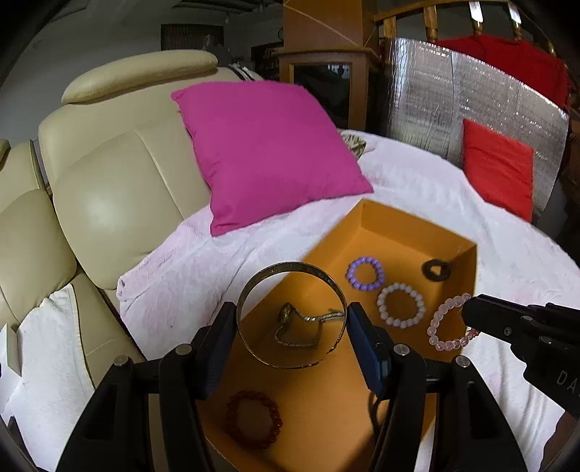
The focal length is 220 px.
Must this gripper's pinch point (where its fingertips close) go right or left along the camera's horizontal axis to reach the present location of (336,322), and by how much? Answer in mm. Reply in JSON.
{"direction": "right", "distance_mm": 54}

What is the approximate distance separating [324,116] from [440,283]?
18.25 inches

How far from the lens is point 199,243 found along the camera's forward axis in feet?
1.200

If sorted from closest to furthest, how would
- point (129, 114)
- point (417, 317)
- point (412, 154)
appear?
point (417, 317) → point (129, 114) → point (412, 154)

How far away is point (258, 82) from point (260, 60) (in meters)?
4.341

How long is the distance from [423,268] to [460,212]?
31.1 centimetres

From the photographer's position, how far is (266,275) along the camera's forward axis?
0.131 meters

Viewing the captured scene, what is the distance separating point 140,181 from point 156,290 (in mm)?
203

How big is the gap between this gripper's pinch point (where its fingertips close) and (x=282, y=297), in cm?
10.8

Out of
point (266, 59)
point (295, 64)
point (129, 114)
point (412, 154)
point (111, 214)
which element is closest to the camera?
point (111, 214)

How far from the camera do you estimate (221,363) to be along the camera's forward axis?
0.270ft

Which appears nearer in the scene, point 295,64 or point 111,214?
point 111,214

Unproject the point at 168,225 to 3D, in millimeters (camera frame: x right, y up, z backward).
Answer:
(-224, 45, -369)

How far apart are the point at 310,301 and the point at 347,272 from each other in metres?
0.069

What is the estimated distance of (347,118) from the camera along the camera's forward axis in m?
0.808

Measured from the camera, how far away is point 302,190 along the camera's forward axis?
0.411 m

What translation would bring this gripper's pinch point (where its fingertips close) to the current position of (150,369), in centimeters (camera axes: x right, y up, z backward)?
(-5.4, -1.2, 6.5)

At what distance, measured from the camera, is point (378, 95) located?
0.803 meters

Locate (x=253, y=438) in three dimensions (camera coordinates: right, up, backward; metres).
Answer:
(-0.034, -0.181, -0.156)

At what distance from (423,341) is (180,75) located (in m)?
0.792

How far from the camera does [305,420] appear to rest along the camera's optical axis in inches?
6.60

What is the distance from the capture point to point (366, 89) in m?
0.690

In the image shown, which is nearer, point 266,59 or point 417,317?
point 417,317

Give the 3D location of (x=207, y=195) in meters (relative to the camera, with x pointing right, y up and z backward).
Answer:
(-0.166, 0.111, -0.423)

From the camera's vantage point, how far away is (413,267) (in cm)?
28.8

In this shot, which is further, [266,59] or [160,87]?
[266,59]

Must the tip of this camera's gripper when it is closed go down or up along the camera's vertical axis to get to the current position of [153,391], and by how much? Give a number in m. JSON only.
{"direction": "down", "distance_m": 0.019}
